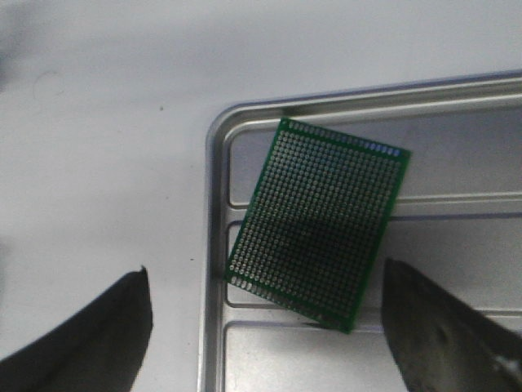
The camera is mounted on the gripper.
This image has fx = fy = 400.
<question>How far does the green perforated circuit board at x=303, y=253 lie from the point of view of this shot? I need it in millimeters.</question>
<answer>177 millimeters</answer>
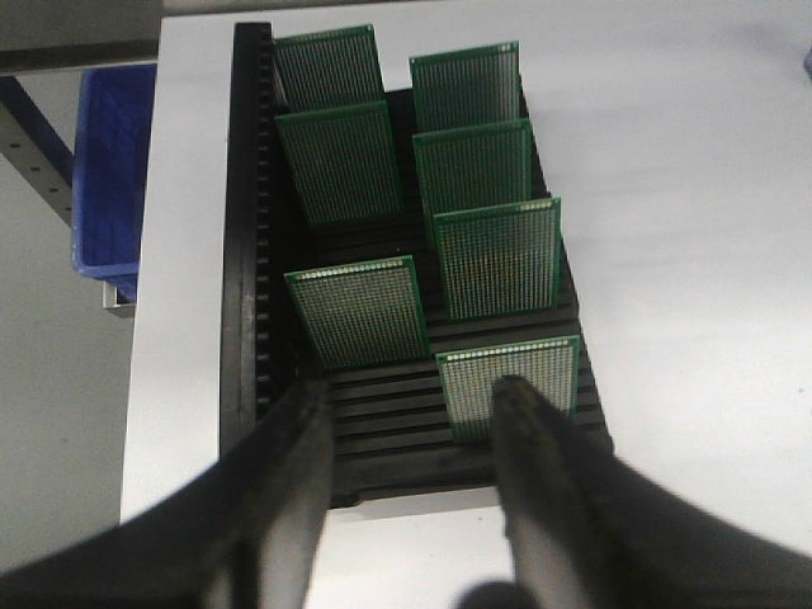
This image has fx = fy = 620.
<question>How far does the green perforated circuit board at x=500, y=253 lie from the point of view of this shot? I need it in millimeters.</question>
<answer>311 millimeters</answer>
